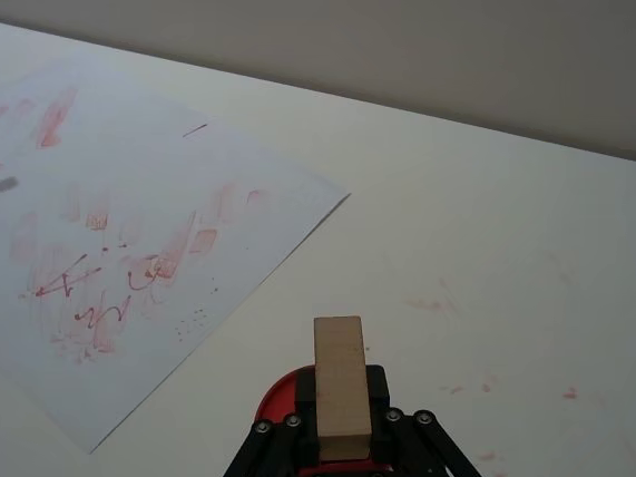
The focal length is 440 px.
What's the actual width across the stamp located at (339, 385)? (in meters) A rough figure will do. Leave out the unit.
0.02
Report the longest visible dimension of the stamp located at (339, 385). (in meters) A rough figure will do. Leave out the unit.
0.05
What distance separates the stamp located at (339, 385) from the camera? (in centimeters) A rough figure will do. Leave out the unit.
15
